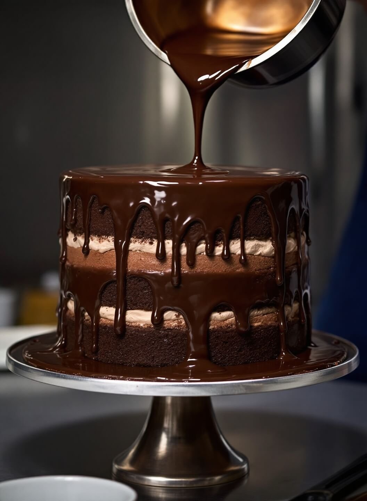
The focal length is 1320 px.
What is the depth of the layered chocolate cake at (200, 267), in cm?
103.4
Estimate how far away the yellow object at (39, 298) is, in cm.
176.6
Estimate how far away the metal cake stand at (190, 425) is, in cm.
109.8
